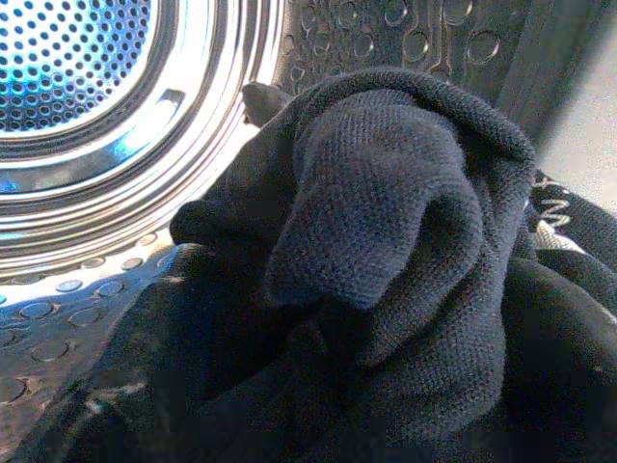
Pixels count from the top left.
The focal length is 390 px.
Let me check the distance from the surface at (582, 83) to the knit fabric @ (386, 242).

18.4 cm.

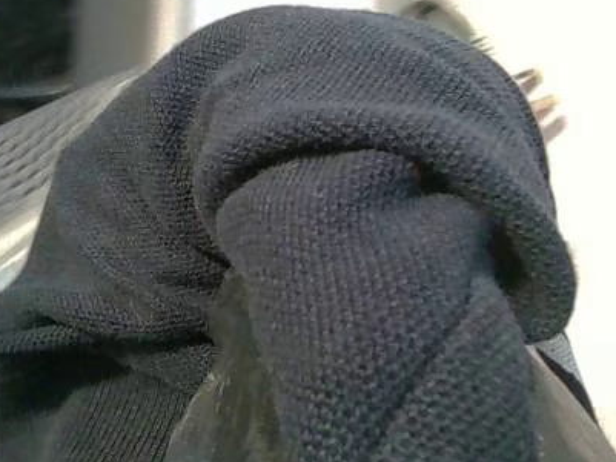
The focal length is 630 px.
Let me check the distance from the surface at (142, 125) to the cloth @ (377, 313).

5.3 cm.

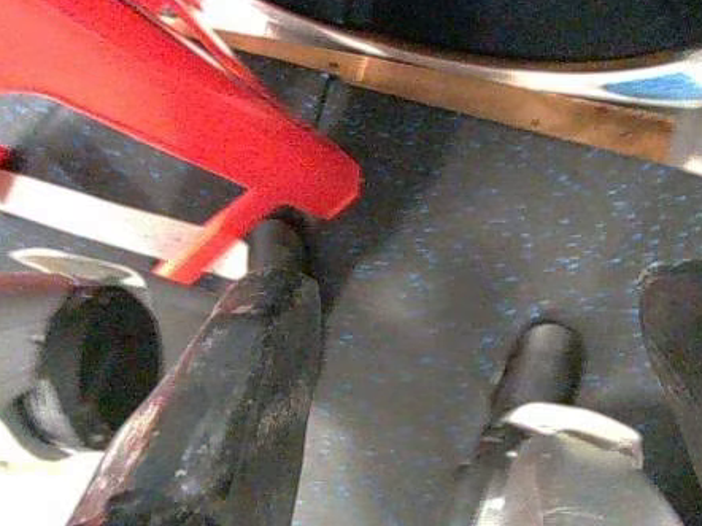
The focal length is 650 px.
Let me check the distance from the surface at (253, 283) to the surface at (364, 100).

58.8 cm.

